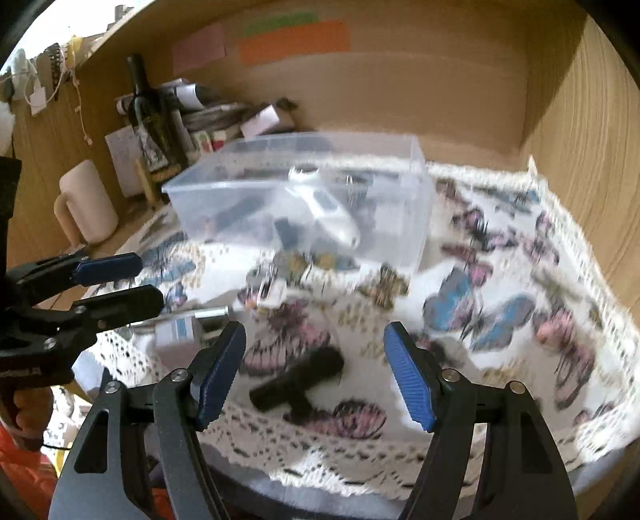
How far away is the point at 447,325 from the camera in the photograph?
0.157 meters

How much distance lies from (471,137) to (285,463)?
49.9cm

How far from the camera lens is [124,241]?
12.54 inches

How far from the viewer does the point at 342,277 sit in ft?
0.666

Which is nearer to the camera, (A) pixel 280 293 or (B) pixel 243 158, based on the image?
(A) pixel 280 293

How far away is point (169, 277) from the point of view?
0.229 metres

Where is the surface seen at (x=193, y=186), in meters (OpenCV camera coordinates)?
(-0.114, -0.075, 0.206)

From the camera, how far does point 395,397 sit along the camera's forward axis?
12.6cm

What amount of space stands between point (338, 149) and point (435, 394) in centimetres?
31.1

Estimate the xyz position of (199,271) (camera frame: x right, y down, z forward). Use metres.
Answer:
(-0.114, 0.005, 0.229)

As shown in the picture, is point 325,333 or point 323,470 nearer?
point 323,470

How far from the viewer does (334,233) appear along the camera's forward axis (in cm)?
20.2

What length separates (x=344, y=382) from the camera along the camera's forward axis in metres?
0.139

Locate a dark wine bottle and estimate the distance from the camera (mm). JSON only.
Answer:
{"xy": [152, 119], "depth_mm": 275}

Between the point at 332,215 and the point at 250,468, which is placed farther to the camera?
the point at 332,215

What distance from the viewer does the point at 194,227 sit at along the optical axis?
24.8 centimetres

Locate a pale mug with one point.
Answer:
[86,204]

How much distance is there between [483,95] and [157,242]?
1.807 ft

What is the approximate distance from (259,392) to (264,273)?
10.7cm

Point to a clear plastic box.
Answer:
[416,192]
